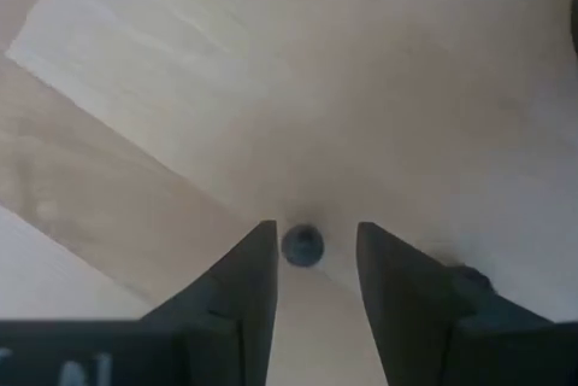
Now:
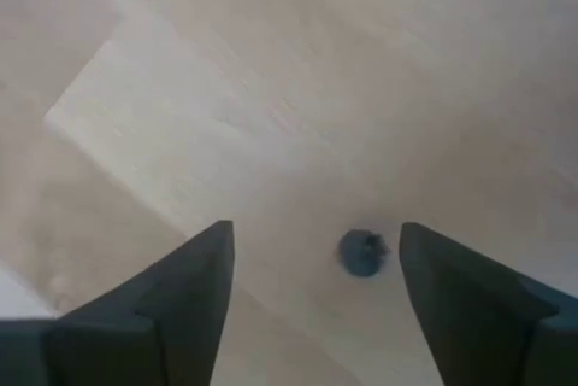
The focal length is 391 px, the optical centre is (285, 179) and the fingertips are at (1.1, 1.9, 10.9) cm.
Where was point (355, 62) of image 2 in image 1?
out of view
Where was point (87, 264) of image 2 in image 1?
[69, 193]
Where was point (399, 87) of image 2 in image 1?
[351, 11]
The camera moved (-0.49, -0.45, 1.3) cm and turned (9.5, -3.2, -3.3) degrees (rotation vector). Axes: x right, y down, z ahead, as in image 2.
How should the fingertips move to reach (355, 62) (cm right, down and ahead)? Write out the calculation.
Same point in image 1: out of view, so can't triangulate
Estimated depth ≈ 13.5 cm
Right of the camera = (x - centre x) * depth / focal length = (355 - 285) * 13.5 / 391 = 2.4 cm
Down from the camera = (y - centre y) * depth / focal length = (62 - 179) * 13.5 / 391 = -4.0 cm
From the fingertips = (right, down, depth) - fingertips = (2.4, -4.0, 13.5) - (1.1, 1.9, 10.9) = (1.3, -5.9, 2.6) cm
Would closing now pinch that exact spot? no
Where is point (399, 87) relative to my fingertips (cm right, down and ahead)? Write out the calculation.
Same point in image 1: (351, 11)
Lens distortion: small
Corrected for the turn = (351, 11) rotated by (-9.5, 3.2, 3.3) degrees = (377, 86)
Shift in x = 377 - 399 = -22 px
Pixels from centre = 377 - 285 = 92 px
Depth = (focal length * move right - pixels from centre * move ahead) / shift = (391 * (-0.49) - 92 * 1.3) / (-22) = (-191.59 - 119.6) / (-22) = -311.19 / (-22) = 14.1 cm
Right of the camera = (x - centre x) * depth / focal length = (399 - 285) * 14.1 / 391 = 4.1 cm
Down from the camera = (y - centre y) * depth / focal length = (87 - 179) * 14.1 / 391 = -3.3 cm
From the fingertips = (right, down, depth) - fingertips = (4.1, -3.3, 14.1) - (1.1, 1.9, 10.9) = (3.0, -5.2, 3.2) cm
Would closing now pinch that exact spot? no
